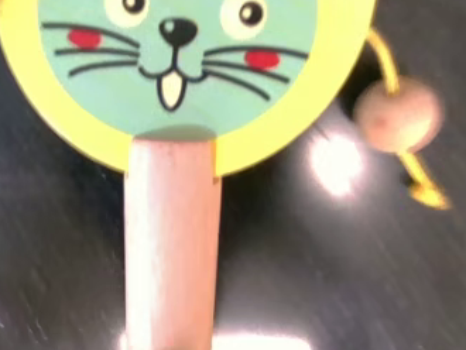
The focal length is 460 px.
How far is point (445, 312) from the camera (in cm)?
9.8
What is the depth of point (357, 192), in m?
0.085
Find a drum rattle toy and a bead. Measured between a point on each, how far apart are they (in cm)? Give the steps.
Drum rattle toy: at (178, 75), depth ≈ 6.6 cm
Bead: at (397, 117), depth ≈ 7.4 cm
Difference across the image ≈ 3.5 cm
Depth difference = 7.4 − 6.6 = 0.8 cm
Total distance = √(difference across the image² + depth difference²) = √(3.5² + 0.8²) = 3.6 cm
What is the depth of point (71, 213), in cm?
8.9
